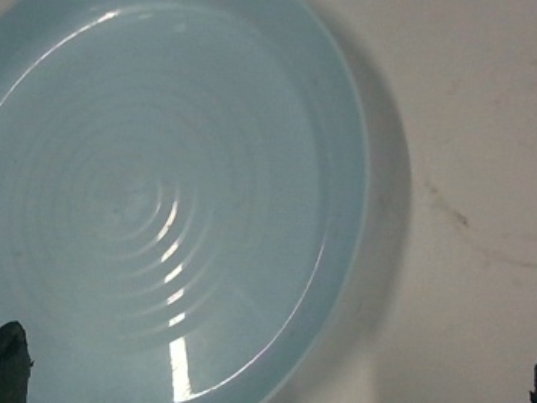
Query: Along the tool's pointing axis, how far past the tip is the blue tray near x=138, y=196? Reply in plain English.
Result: About 11.7 cm along the axis.
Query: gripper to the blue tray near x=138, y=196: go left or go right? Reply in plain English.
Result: Going by the photo, left.
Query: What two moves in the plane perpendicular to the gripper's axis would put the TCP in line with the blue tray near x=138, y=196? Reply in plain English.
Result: Go 4.3 cm to the left and 3.6 cm down.
